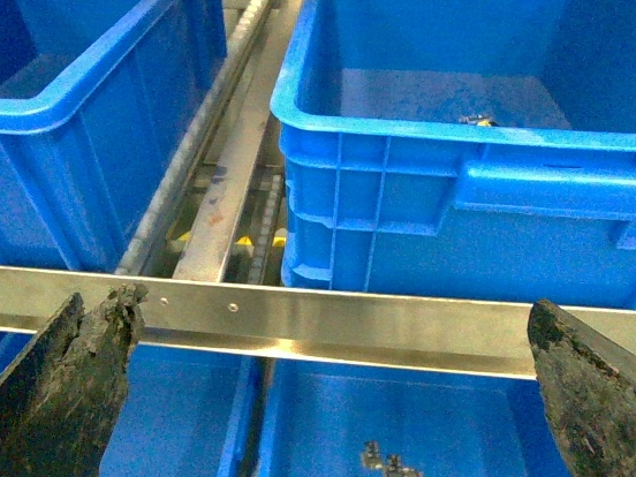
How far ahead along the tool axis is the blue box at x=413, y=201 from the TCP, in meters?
roughly 0.171 m
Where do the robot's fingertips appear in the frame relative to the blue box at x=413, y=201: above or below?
below
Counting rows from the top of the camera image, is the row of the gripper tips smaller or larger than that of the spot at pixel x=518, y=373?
smaller
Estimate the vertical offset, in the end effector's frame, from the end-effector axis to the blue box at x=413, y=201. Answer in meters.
down 0.069 m
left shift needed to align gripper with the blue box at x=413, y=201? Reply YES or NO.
NO
